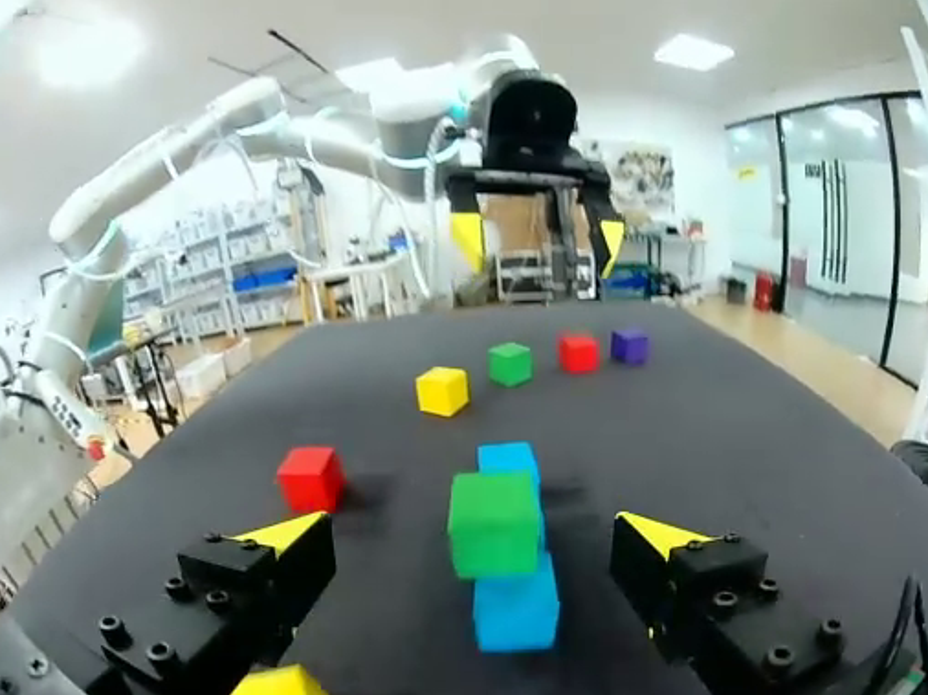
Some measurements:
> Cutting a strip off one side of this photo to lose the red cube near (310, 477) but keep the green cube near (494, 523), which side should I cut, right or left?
Left
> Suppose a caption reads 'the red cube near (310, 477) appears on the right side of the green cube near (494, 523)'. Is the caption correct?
No
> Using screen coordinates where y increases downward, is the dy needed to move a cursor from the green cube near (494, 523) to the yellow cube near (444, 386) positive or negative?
Negative
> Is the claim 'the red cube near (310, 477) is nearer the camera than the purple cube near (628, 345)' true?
Yes
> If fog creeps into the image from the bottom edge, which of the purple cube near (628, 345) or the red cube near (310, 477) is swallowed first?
The red cube
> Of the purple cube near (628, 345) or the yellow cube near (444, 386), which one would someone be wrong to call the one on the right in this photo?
The yellow cube
